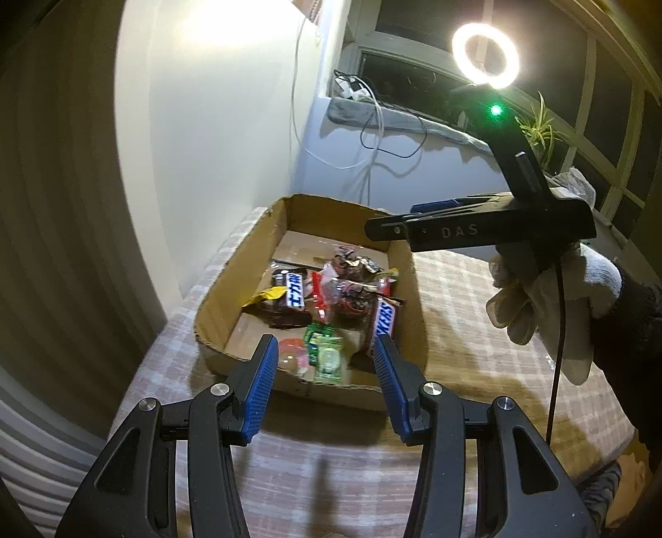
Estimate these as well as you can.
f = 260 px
I'm wondering how far the surface at (478, 376) is from the surface at (210, 227). Round it.
Answer:
37 centimetres
Say the depth of the surface at (210, 227). Round it.
Answer:
30 centimetres
For the log: distance between the surface at (234, 411) and the surface at (357, 345)? Round it.
Answer:
18 centimetres
How far from the camera would you say the surface at (401, 338) is? Round it.
Answer:
22 centimetres
How do the surface at (516, 386) and the surface at (234, 411) compare, which is closer to the camera?
Answer:
The surface at (234, 411)
Can you tell how far the surface at (195, 299) is from the camera? Round it.
Answer:
26 centimetres
